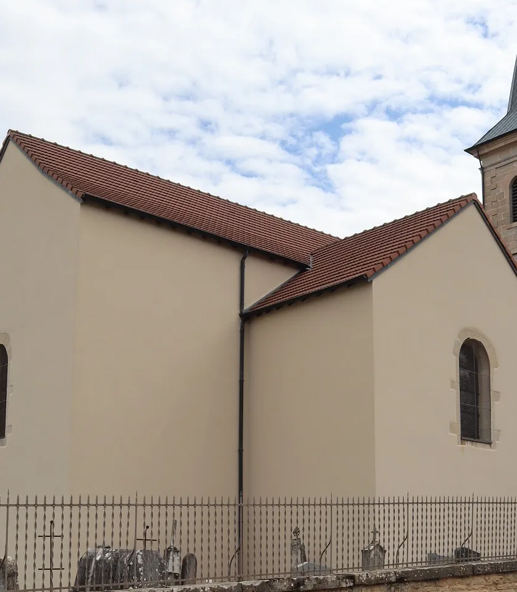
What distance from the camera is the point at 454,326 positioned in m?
17.4

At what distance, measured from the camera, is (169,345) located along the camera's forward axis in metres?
17.4

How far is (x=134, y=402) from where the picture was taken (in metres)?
16.6

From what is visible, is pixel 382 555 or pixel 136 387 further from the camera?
pixel 136 387

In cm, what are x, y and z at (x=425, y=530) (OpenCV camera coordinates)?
(248, 347, 1361)

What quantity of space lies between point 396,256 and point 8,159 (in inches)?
333

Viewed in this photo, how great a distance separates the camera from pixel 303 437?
55.1 ft

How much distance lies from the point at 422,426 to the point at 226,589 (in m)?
7.15

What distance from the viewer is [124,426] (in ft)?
53.4

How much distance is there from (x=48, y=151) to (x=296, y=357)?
673cm

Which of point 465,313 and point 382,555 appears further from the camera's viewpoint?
point 465,313

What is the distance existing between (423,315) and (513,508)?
3735 millimetres

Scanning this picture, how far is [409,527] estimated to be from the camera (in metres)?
13.5

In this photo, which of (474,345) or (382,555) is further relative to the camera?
(474,345)

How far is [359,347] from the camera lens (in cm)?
1604

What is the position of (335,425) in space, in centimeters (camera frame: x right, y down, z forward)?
(136, 228, 1624)

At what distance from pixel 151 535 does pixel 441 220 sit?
7.90 m

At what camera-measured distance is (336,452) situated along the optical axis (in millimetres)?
16092

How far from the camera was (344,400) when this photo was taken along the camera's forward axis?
16.2 meters

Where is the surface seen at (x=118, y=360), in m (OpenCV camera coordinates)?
(-2.48, 1.14, 16.47)

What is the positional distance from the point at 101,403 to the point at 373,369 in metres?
4.72
